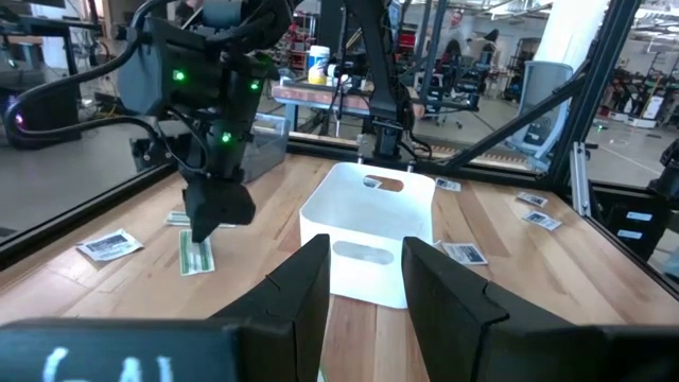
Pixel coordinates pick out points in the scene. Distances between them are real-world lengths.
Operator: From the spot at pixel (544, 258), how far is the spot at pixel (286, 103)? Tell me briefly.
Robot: Roughly 1.65 m.
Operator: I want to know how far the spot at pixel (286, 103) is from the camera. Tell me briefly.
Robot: Around 1.89 m.
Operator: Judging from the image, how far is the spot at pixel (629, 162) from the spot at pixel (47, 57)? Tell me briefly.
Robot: Approximately 5.79 m.
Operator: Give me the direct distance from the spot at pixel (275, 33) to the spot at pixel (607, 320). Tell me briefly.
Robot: 0.45 m
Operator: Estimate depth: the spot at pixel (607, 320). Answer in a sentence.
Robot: The spot at pixel (607, 320) sits about 0.36 m away.
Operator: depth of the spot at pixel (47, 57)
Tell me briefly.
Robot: Approximately 3.46 m.
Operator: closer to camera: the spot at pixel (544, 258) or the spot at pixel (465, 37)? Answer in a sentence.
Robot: The spot at pixel (544, 258) is closer to the camera.
